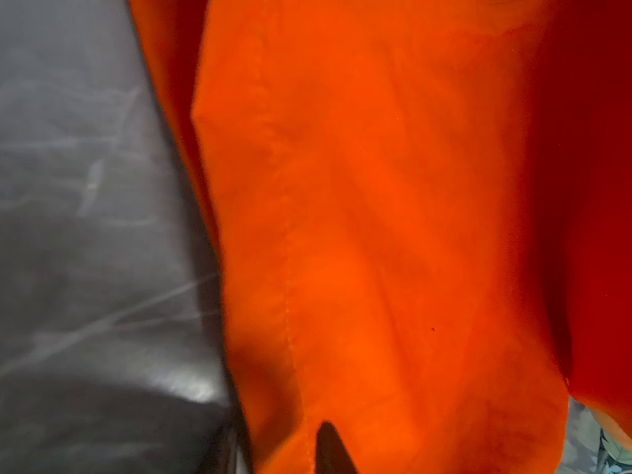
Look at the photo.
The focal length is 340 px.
Q: From the camera's point of view, is point 521,262 more than 20 inches away?
A: No.
Q: Range to point 474,325?
A: About 6.7 inches.
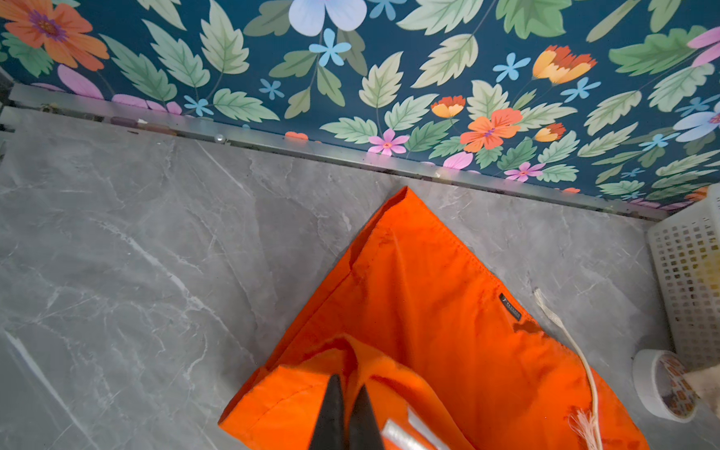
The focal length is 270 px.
Q: From the camera's point of view, is point 450,108 more than 8.7 inches away?
A: Yes.
Q: Range to point 188,322?
A: About 10.9 inches.
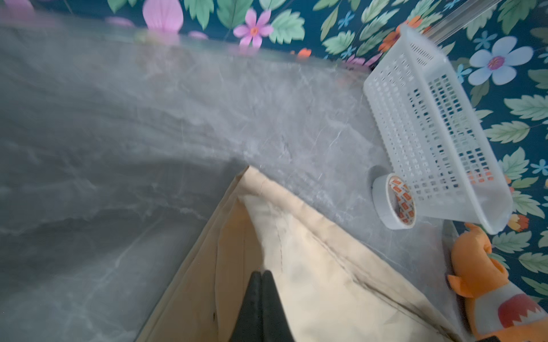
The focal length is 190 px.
Q: From the camera's point of view, is point 402,153 more than 8 inches away?
A: Yes.
Q: Range to point 183,83?
A: About 8.2 inches.
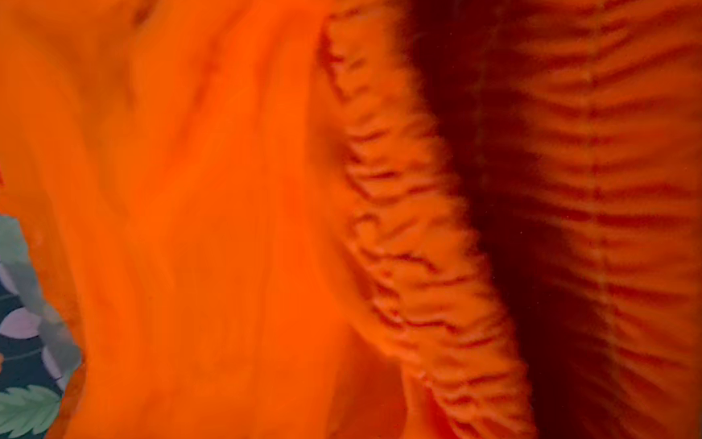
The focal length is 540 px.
Q: From the camera's point of view, is point 220,213 more than 10 inches away?
A: No.
Q: Range to point 137,275?
A: About 11.6 inches.
